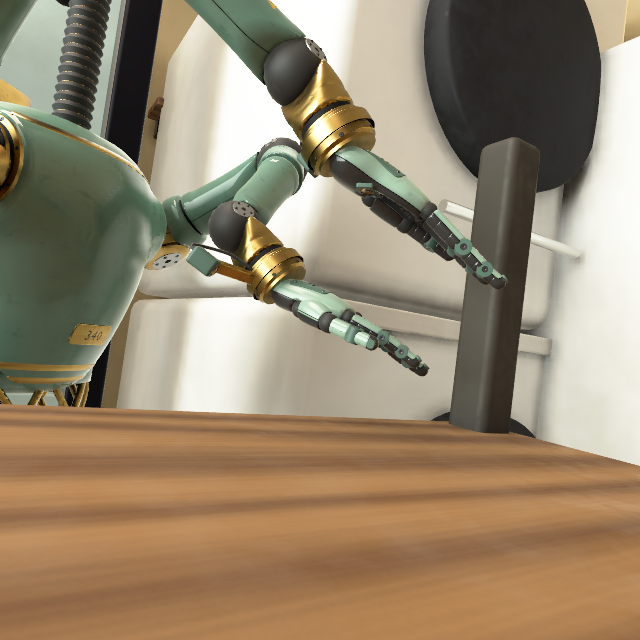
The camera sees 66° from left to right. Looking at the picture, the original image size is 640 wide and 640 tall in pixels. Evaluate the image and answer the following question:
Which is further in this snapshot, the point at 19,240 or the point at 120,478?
the point at 19,240

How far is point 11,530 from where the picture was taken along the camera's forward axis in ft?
0.490

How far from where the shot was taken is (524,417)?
114.6cm

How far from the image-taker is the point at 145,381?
5.246 feet

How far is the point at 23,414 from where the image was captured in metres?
0.307

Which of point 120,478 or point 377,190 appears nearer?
point 120,478

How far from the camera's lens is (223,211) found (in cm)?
50.2

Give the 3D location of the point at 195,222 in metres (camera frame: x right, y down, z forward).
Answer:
(-0.182, -0.143, 0.717)

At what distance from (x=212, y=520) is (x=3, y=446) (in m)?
0.126

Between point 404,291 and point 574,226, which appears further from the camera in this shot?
point 574,226

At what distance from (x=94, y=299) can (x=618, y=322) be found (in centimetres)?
102.2

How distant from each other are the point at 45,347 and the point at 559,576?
0.515m

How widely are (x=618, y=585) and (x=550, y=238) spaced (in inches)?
40.39

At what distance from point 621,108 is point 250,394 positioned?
1.035 m

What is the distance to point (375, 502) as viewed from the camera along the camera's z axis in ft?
0.735

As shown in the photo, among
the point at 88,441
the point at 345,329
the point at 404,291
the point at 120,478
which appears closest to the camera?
the point at 120,478

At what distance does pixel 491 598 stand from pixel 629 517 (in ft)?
0.511

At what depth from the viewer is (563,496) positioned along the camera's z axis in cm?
28.1

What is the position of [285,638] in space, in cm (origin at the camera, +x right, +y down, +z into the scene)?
(-0.8, 7.4, 11.4)

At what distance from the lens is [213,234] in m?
0.509

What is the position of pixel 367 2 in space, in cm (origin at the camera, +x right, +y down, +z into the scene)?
(8.5, -56.7, 87.4)

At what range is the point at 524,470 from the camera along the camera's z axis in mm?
339

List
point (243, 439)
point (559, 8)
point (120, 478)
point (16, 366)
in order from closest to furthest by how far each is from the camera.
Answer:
point (120, 478) → point (243, 439) → point (16, 366) → point (559, 8)
